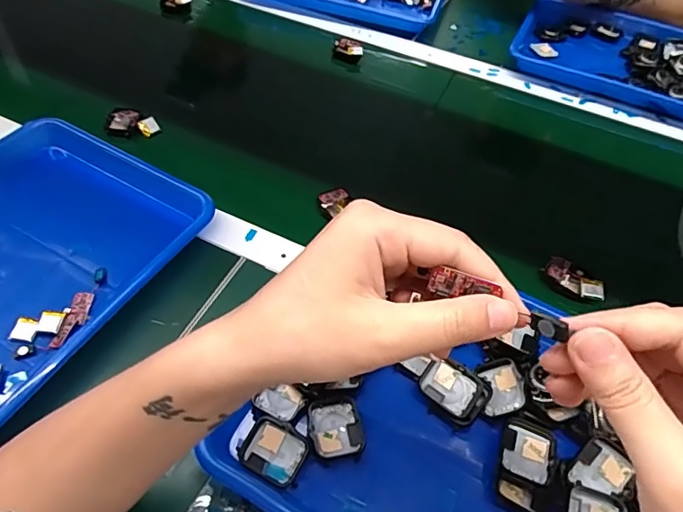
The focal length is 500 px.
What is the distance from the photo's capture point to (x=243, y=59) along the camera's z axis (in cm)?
136.3

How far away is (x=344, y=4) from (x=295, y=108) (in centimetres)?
62.0

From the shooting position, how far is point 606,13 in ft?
2.658

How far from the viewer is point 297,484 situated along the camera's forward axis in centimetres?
33.8

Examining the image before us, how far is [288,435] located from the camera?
351 millimetres

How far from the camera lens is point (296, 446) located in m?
0.348

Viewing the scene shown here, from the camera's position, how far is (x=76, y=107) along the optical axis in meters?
0.946

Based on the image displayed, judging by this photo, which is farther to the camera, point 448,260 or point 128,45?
point 128,45

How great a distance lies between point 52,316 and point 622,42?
85.8 cm

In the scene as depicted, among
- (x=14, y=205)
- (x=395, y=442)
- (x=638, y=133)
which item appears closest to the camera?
(x=395, y=442)

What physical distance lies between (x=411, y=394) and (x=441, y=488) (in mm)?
67

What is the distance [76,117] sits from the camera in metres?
0.937

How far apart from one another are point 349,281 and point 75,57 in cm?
103.9

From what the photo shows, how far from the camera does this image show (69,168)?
0.576m

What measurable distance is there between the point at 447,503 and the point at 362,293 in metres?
0.220

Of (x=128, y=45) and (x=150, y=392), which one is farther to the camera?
(x=128, y=45)

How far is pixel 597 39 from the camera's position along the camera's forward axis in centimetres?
79.5

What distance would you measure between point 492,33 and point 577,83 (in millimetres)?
166

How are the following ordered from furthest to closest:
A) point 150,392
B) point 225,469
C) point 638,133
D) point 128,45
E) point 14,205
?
point 128,45 → point 638,133 → point 14,205 → point 225,469 → point 150,392

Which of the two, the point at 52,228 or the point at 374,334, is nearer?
the point at 374,334

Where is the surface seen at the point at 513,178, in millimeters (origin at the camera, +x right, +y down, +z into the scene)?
(376, -170, 1109)

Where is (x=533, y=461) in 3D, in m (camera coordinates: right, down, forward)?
(0.132, 0.142, 0.350)

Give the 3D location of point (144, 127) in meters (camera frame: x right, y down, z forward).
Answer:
(-0.230, -0.150, 0.578)
